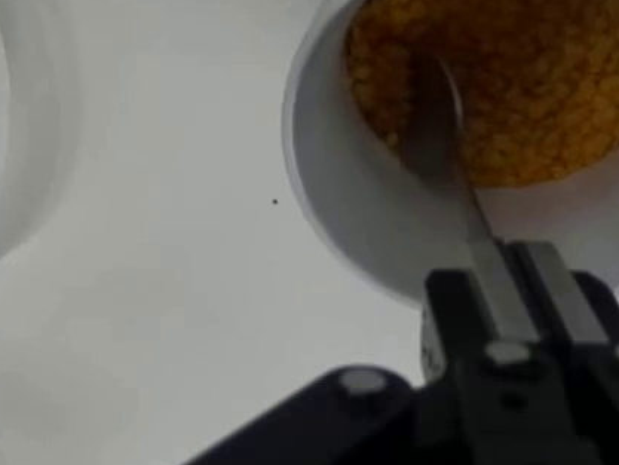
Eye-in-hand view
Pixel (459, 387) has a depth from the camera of 13 cm.
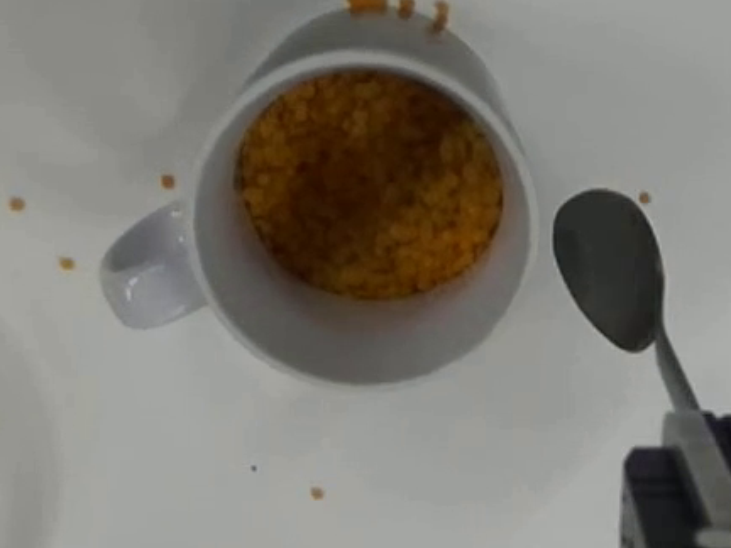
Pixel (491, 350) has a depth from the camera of 42 cm.
